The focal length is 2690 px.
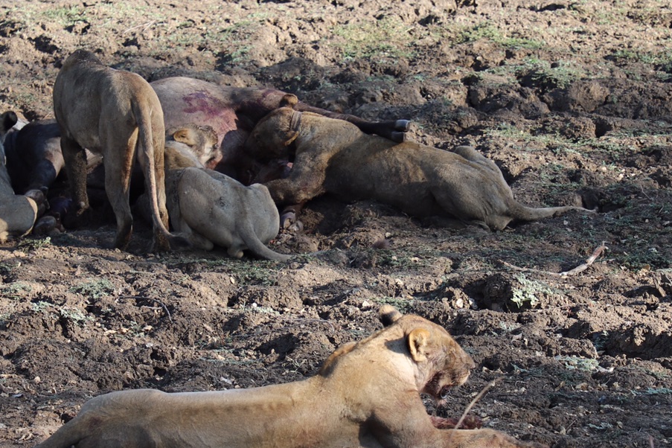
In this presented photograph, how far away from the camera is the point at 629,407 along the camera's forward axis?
12587 mm

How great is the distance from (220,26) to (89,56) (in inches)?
87.7

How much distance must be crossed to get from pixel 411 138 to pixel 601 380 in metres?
6.90

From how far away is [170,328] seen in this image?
14.6 metres

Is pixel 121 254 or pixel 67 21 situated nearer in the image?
pixel 121 254

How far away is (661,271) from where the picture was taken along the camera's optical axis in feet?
53.4

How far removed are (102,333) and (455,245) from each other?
3.53 m

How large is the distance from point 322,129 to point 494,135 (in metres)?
2.00

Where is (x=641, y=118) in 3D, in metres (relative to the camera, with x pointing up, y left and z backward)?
(0.84, -2.45, -21.51)

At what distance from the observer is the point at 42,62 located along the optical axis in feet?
78.2

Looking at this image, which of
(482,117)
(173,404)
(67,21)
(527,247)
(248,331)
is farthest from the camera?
(67,21)

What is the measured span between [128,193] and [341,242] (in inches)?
57.5

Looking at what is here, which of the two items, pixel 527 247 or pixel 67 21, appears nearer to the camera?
pixel 527 247

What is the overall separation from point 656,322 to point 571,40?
33.0 feet

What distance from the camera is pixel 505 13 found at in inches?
1020

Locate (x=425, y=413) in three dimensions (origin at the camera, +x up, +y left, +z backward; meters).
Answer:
(-0.81, -0.38, -11.53)

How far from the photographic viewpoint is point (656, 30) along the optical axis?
81.7 ft

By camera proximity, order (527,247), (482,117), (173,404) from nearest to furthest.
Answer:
(173,404)
(527,247)
(482,117)

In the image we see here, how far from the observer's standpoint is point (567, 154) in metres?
20.1

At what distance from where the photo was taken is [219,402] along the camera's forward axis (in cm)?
1097

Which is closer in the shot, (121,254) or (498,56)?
(121,254)

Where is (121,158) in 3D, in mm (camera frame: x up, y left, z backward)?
(431, 1403, -17578)

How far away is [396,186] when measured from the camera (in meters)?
18.6
